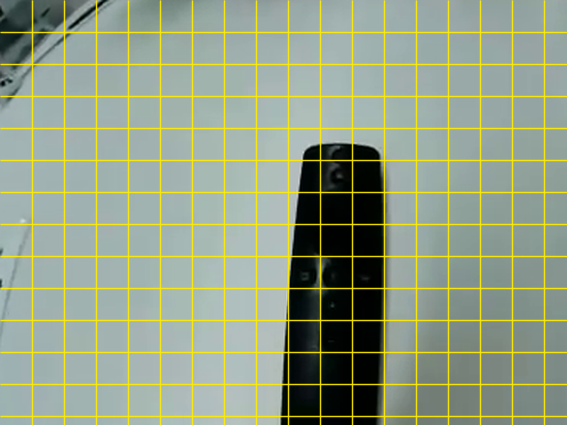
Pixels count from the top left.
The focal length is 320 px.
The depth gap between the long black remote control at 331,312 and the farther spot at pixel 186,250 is 5.3 cm.
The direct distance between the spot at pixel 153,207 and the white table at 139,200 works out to 1.5 cm.
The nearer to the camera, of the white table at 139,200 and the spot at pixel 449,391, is the spot at pixel 449,391.
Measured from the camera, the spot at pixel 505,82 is 18.2 cm away.
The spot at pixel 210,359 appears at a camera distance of 13.6 cm.
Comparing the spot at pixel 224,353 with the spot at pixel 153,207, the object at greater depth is the spot at pixel 153,207.
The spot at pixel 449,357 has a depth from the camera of 11.5 cm.
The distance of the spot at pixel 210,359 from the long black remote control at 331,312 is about 6.8 cm.
